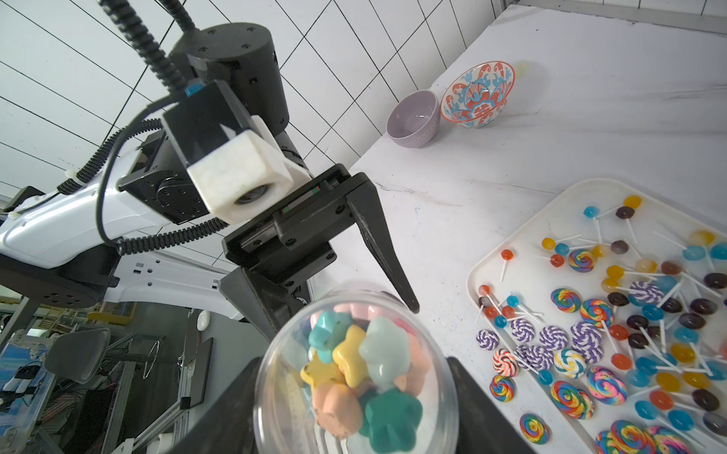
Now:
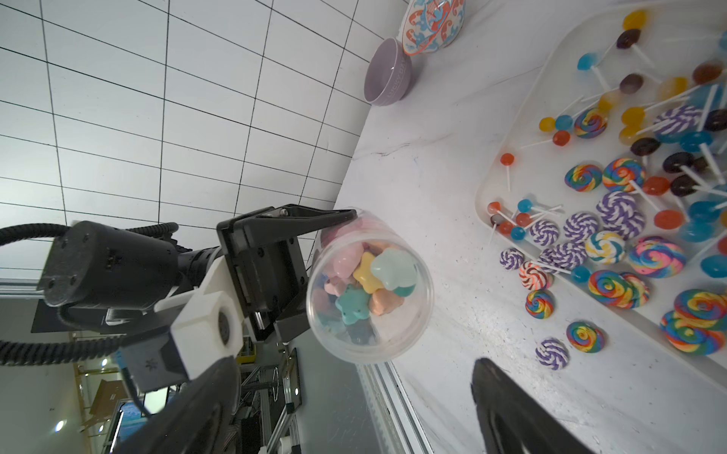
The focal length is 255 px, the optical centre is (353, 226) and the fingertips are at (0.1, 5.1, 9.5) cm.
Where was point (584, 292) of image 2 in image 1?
[545, 393]
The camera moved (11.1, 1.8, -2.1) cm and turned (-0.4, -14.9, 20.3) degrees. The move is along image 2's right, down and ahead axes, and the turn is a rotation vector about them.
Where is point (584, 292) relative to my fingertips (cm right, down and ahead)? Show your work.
In image 1: (545, 393)
Lens distortion: small
With the camera's turn undone = (545, 393) rotated by (0.4, 14.9, -20.3) degrees = (746, 329)
Parallax in x = 746 − 584 = 162 px
Pixels from centre = 746 − 353 = 393 px
Depth = (focal length × move right − pixels from centre × move ahead) / parallax = (255 × 11.1 − 393 × (-2.1)) / 162 = (2830.5 − (-825.3)) / 162 = 3655.8 / 162 = 22.6 cm
Right of the camera ≈ 20.6 cm
Down from the camera ≈ 5.5 cm
Offset = (right, down, depth) − fingertips = (20.6, 5.5, 22.6) − (0.1, 5.1, 9.5) = (20.5, 0.4, 13.1) cm
Between the fingers? no
